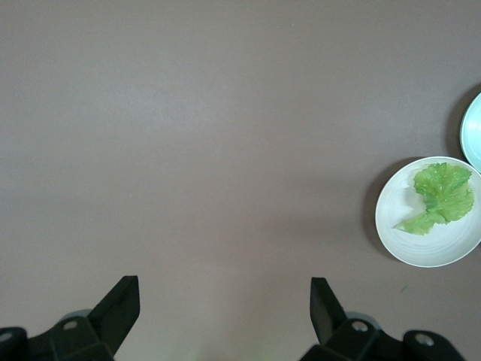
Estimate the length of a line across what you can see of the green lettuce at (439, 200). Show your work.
Physical size ≈ 14.2 cm
Edge pixels: (427, 232), (453, 165)
Size in the image = √((453 − 427)² + (232 − 165)²) = 72 px
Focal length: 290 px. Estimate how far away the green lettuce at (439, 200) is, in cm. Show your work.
Distance = focal length × physical size / size in the image = 290 × 14.2 / 72 = 57.2 cm
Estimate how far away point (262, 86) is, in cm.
57.2
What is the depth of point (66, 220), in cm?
63.1
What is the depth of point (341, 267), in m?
0.624
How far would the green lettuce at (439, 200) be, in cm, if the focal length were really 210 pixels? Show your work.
Distance = focal length × physical size / size in the image = 210 × 14.2 / 72 = 41.4 cm
